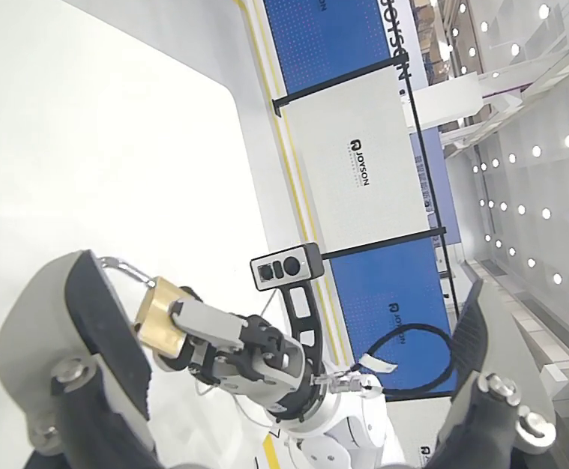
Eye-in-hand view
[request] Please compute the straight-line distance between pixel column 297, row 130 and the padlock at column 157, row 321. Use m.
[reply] The real-world distance between pixel column 297, row 130 and the padlock at column 157, row 321 is approximately 3.03 meters.
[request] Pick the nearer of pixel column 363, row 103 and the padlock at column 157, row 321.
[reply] Of pixel column 363, row 103 and the padlock at column 157, row 321, the shallower in depth is the padlock at column 157, row 321.
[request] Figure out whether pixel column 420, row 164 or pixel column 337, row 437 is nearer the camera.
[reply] Comparing how far pixel column 337, row 437 and pixel column 420, row 164 are from the camera, the nearer is pixel column 337, row 437.
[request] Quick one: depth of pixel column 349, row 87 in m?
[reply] The distance between the lens and pixel column 349, row 87 is 2.91 meters.
